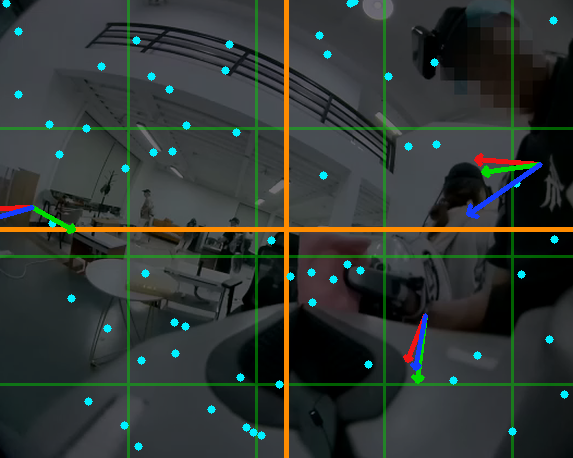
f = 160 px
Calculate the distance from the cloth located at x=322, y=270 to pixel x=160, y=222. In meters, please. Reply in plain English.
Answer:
The cloth located at x=322, y=270 and pixel x=160, y=222 are 7.87 metres apart.
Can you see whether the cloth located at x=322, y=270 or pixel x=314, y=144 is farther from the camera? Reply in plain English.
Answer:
Between pixel x=314, y=144 and the cloth located at x=322, y=270, the one that lies farther from the camera is pixel x=314, y=144.
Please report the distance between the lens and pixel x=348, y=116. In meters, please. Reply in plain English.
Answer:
The camera sees pixel x=348, y=116 at a depth of 2.47 metres.
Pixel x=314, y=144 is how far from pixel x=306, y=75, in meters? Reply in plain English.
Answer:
The Euclidean distance from pixel x=306, y=75 to pixel x=314, y=144 measures 1.81 metres.
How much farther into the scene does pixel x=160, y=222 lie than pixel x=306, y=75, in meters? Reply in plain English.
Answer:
Measured from the camera, pixel x=160, y=222 sits behind pixel x=306, y=75 by 3.60 metres.
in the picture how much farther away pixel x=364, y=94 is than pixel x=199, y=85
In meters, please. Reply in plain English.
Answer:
The depth of pixel x=364, y=94 minus the depth of pixel x=199, y=85 comes out to 1.71 metres.
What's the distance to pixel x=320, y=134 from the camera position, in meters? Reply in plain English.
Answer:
The camera depth at pixel x=320, y=134 is 2.06 metres.
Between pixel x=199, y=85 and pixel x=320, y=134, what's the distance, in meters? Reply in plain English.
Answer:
From pixel x=199, y=85 to pixel x=320, y=134 it is 1.72 metres.
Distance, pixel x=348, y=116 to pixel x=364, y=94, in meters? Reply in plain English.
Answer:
The distance separating pixel x=348, y=116 and pixel x=364, y=94 is roughly 1.86 metres.
